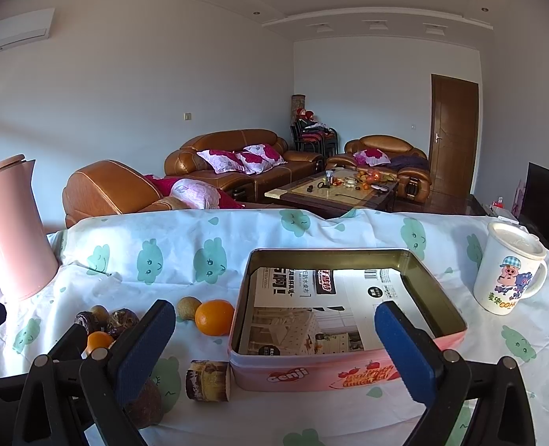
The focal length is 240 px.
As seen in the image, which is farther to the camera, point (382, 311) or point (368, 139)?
point (368, 139)

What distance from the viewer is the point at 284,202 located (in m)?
1.667

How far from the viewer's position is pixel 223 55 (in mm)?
2742

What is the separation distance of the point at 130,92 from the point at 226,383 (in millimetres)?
2694

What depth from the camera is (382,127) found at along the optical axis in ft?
12.291

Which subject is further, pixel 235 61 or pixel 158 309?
pixel 235 61

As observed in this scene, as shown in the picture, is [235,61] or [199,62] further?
[235,61]

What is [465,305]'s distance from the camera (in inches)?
8.80

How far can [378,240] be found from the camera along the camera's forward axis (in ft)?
0.994

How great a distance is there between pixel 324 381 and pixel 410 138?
442.4cm

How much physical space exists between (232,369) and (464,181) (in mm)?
4713

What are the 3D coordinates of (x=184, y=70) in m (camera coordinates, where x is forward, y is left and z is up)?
(2.347, 1.066, 1.844)

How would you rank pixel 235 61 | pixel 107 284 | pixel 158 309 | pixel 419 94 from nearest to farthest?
pixel 158 309 → pixel 107 284 → pixel 235 61 → pixel 419 94

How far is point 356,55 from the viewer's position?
3479 millimetres

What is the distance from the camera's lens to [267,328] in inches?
8.84

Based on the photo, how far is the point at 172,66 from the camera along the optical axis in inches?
86.42

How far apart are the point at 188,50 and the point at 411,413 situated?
334.2 centimetres

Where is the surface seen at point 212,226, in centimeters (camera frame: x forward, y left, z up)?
(32.1, 8.4, -0.4)

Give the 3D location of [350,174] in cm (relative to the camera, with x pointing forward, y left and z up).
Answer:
(230.2, -75.2, 48.6)

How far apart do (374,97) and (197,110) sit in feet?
9.803

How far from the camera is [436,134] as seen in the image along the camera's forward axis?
331.9cm

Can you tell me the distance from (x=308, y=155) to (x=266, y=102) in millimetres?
1198

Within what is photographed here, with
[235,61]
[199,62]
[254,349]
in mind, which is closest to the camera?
[254,349]
